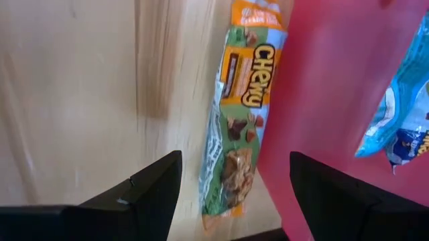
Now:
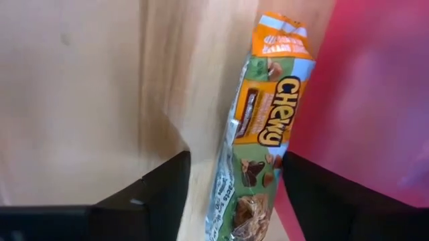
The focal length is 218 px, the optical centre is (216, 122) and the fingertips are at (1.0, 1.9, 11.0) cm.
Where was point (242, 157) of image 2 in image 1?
[227, 115]
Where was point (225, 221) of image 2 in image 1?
[215, 176]
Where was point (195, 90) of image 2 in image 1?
[183, 57]
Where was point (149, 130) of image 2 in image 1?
[145, 94]
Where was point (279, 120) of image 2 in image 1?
[259, 84]
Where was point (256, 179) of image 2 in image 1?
[240, 134]
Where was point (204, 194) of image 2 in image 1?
[197, 156]
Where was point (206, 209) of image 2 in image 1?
[199, 171]
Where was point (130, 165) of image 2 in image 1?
[131, 126]
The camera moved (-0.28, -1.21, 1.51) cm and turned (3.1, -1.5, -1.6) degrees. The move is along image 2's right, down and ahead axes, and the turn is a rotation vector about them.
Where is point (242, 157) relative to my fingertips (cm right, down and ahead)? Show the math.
Match in image 1: (227, 115)
Lens distortion: small
Without the rotation = (227, 115) rotated by (-3.1, 1.5, 1.6) degrees = (233, 127)
Parallax in y = 127 - 157 = -30 px
Pixels from centre = 127 - 122 = 5 px
Depth = (focal length * move down - pixels from centre * move ahead) / parallax = (218 * (-1.21) - 5 * 1.51) / (-30) = (-263.78 - 7.55) / (-30) = -271.33 / (-30) = 9.0 cm
Right of the camera = (x - centre x) * depth / focal length = (242 - 216) * 9.0 / 218 = 1.1 cm
Down from the camera = (y - centre y) * depth / focal length = (157 - 122) * 9.0 / 218 = 1.4 cm
Offset = (right, down, depth) - fingertips = (1.1, 1.4, 9.0) - (1.0, 1.9, 11.0) = (0.1, -0.5, -2.0) cm
Between the fingers? maybe
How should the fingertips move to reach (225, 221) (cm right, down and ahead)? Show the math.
Match in image 1: (215, 176)
Lens distortion: small
Without the rotation = (215, 176) rotated by (-3.1, 1.5, 1.6) degrees = (219, 189)
Parallax in y = 189 - 221 = -32 px
Pixels from centre = 189 - 122 = 67 px
Depth = (focal length * move down - pixels from centre * move ahead) / parallax = (218 * (-1.21) - 67 * 1.51) / (-32) = (-263.78 - 101.17) / (-32) = -364.95 / (-32) = 11.4 cm
Right of the camera = (x - centre x) * depth / focal length = (225 - 216) * 11.4 / 218 = 0.5 cm
Down from the camera = (y - centre y) * depth / focal length = (221 - 122) * 11.4 / 218 = 5.2 cm
Offset = (right, down, depth) - fingertips = (0.5, 5.2, 11.4) - (1.0, 1.9, 11.0) = (-0.5, 3.3, 0.4) cm
Between the fingers? no
